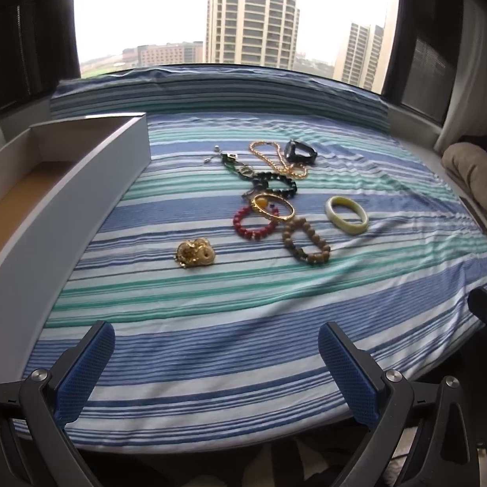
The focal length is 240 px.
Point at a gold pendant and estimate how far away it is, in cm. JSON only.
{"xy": [195, 252], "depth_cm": 28.5}
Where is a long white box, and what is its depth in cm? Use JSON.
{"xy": [32, 245], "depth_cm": 19.2}
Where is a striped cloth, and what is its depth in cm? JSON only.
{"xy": [217, 308], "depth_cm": 25.1}
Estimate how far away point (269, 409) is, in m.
0.184
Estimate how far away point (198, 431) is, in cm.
17.0
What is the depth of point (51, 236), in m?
0.220
